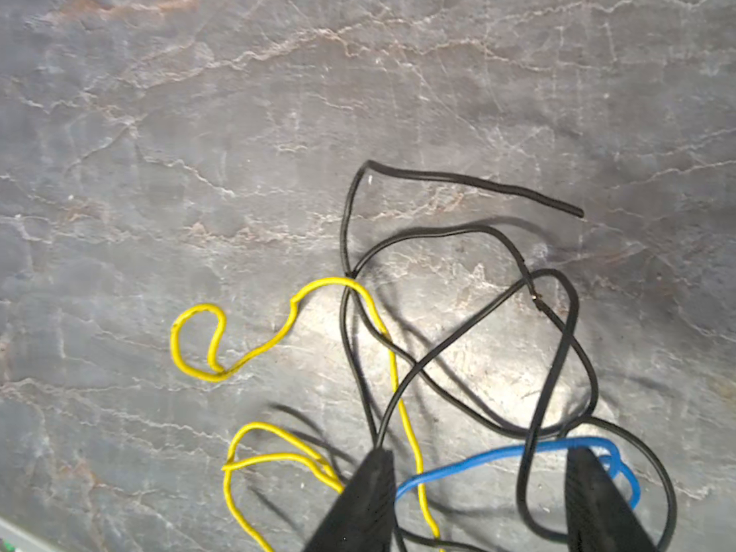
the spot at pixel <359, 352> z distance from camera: 19.7 centimeters
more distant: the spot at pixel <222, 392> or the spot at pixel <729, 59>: the spot at pixel <222, 392>
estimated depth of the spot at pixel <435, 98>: 16.3 centimeters
